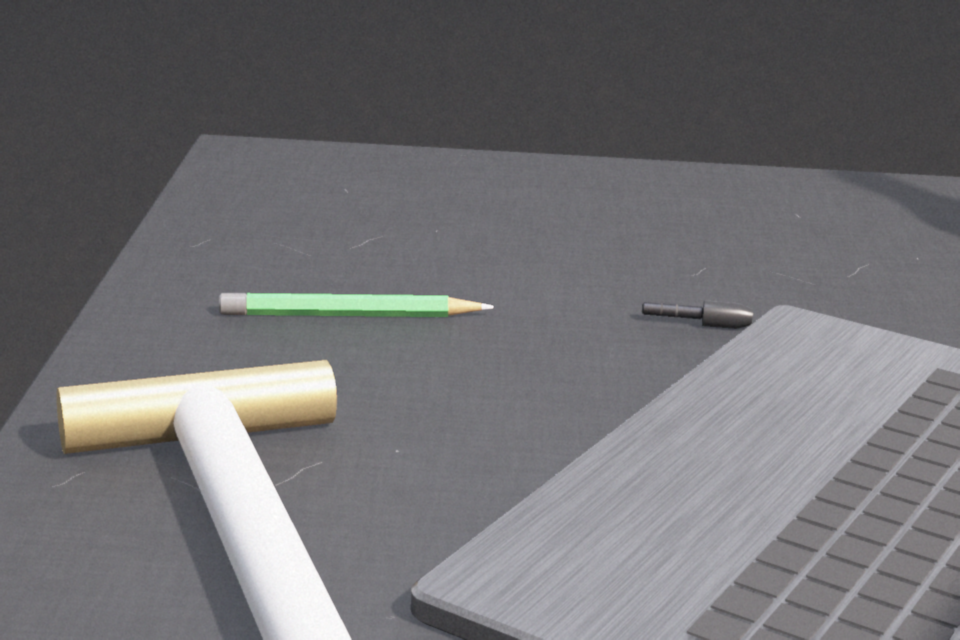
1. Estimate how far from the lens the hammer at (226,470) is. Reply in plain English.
It's 60.9 centimeters away.
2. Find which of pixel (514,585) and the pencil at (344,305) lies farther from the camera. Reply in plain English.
I think the pencil at (344,305).
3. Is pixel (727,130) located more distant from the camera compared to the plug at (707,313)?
Yes
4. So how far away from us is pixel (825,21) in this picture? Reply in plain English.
Approximately 462.4 centimeters.
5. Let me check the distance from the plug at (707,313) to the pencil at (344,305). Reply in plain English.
Estimated: 17.7 centimeters.
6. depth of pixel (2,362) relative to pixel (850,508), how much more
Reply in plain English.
By about 168.4 centimeters.
